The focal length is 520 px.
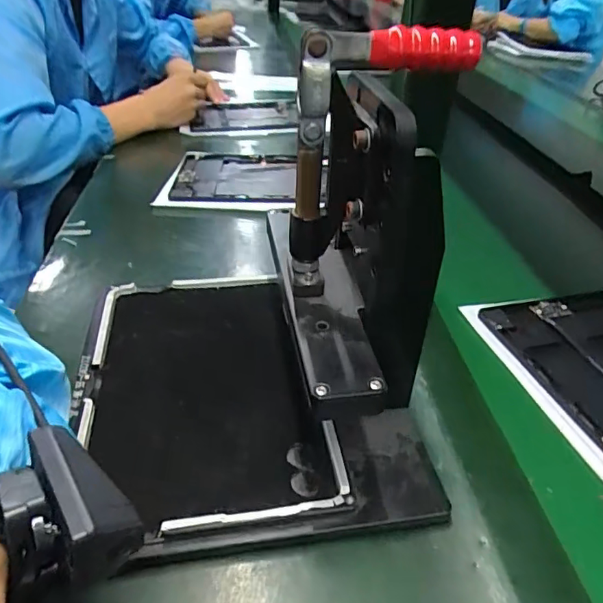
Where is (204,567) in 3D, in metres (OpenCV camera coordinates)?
(-0.055, 0.151, 0.293)

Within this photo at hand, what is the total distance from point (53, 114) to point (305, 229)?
2.064 ft

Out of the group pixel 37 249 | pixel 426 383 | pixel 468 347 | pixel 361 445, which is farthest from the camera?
pixel 37 249

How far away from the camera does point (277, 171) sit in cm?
74.7

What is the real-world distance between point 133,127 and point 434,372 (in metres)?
0.735

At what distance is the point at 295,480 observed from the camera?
327 mm

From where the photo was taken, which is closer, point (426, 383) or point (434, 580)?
point (434, 580)

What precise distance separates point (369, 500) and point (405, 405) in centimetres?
8.3

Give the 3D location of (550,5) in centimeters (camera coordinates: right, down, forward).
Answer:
(107.4, -127.8, 223.7)

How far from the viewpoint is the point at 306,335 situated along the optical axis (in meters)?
0.312

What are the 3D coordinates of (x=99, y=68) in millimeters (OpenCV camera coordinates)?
(-399, -459, 1021)

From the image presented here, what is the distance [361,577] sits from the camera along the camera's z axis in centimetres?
29.2

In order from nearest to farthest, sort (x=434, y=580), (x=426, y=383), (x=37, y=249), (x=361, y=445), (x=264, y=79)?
(x=434, y=580) < (x=361, y=445) < (x=426, y=383) < (x=37, y=249) < (x=264, y=79)

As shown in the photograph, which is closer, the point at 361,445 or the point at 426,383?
the point at 361,445

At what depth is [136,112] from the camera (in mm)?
894

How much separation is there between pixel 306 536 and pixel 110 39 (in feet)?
3.483

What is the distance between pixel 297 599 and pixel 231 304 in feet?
0.847

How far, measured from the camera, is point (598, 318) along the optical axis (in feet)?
1.657

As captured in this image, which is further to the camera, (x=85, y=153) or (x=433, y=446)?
(x=85, y=153)

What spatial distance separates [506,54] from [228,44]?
963 millimetres

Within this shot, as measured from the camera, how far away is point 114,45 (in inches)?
41.09

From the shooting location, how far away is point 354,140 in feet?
0.926

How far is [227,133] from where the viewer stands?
88.6cm
